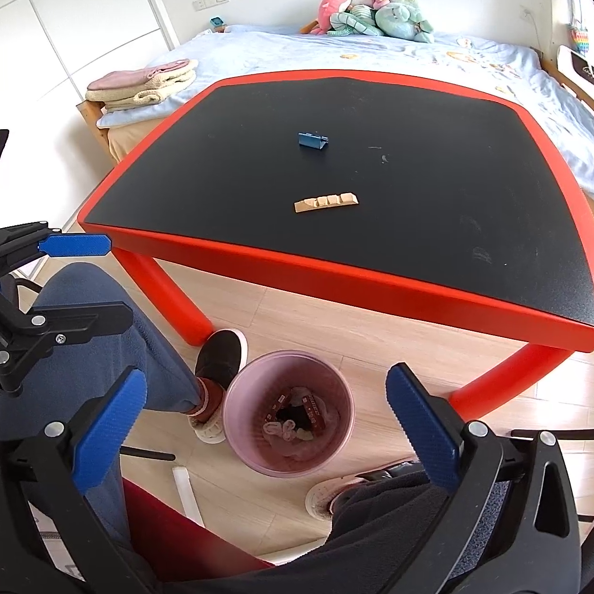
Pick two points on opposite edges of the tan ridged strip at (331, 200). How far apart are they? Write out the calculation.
True size ≈ 6.1 cm
Endpoints: (293, 206), (357, 197)
Size in the image = √((357 - 293)² + (206 - 197)²) = 65 px
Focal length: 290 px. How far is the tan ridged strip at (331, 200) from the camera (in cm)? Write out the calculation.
Depth = focal length · true size / size in the image = 290 · 6.1 / 65 = 27.2 cm
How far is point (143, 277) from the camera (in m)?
0.520
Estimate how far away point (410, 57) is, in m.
0.674
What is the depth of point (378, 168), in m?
0.279
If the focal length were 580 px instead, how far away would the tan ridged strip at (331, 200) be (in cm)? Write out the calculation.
Depth = focal length · true size / size in the image = 580 · 6.1 / 65 = 54.4 cm
